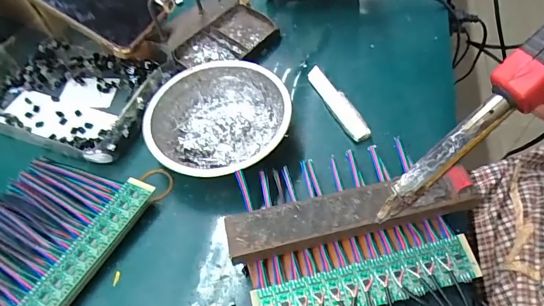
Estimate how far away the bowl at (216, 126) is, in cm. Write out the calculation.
Edge pixels: (142, 119), (291, 119)
Physical size ≈ 13.8 cm
Size in the image = 291 - 142 = 149 px
Focal length ≈ 390 px
Distance from the camera = focal length * physical size / size in the image = 390 * 13.8 / 149 = 36.1 cm
